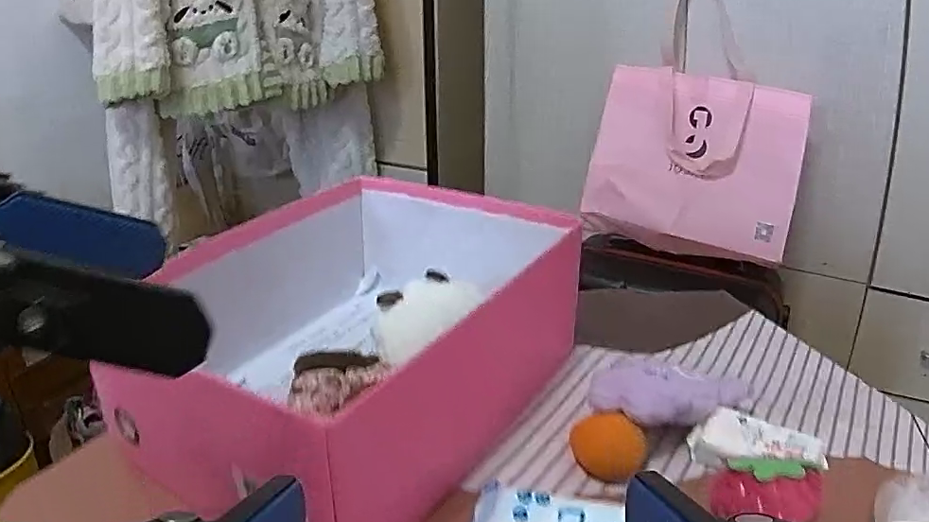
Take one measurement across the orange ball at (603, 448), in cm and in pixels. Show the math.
Real size ≈ 4.3 cm
Edge pixels: (579, 467), (637, 424)
Size in the image = √((637 - 579)² + (467 - 424)²) = 72 px
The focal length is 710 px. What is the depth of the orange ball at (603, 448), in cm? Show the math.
Distance from the camera = focal length × real size / size in the image = 710 × 4.3 / 72 = 42.4 cm
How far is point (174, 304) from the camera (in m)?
0.138
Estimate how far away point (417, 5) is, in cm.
130.7
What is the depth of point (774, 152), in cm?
91.3
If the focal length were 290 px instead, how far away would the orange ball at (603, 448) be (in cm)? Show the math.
Distance from the camera = focal length × real size / size in the image = 290 × 4.3 / 72 = 17.3 cm
